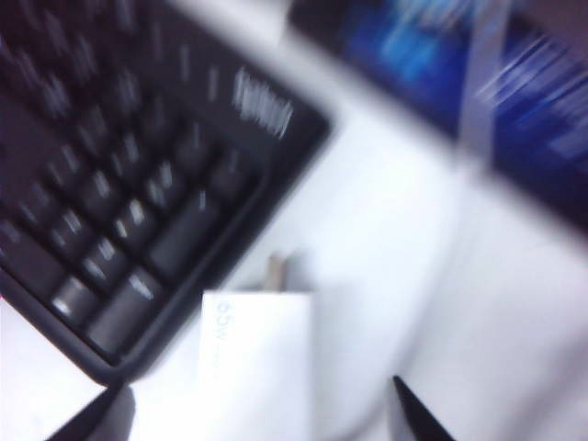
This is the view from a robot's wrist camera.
> I want to know how far the point at x=544, y=364 is from the camera. In cm, please.
17.3 cm
> What depth would a depth sensor at the camera report for the point at x=206, y=344 in cm?
15.3 cm
> how far away is the point at x=210, y=281 from the camera in this shot
In cm, please.
17.8 cm
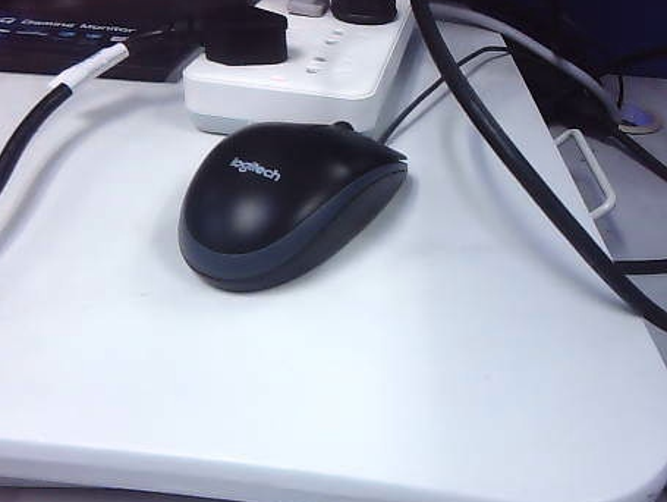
> I want to know how far the point at x=163, y=100 is from the camera. In cm, please.
35.0 cm
> What depth would a depth sensor at the camera report for the point at x=280, y=394 in cm?
19.2 cm
> how far away is the point at x=461, y=464 from the camera in this shot
In cm, please.
17.2 cm
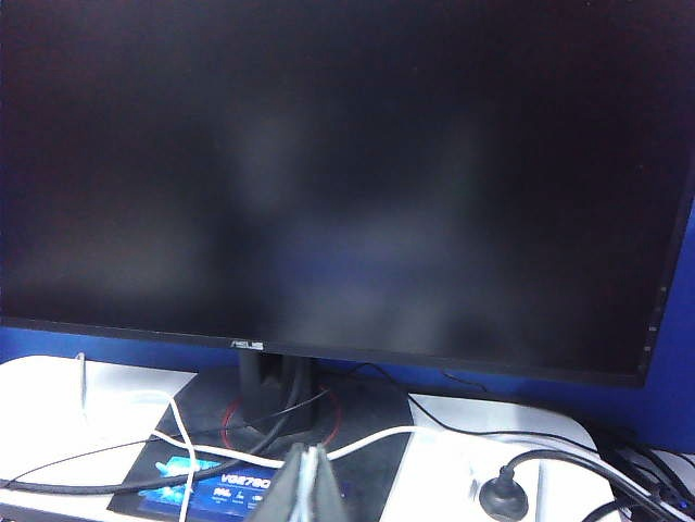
> I want to know how far the point at x=434, y=265 is from the camera. In cm, please.
35.7 cm
> What depth would a depth sensor at the camera report for the point at x=338, y=146 in cm?
33.9 cm
> how far away is the point at x=291, y=390 from the camera in this shot
In cm, please.
47.5 cm
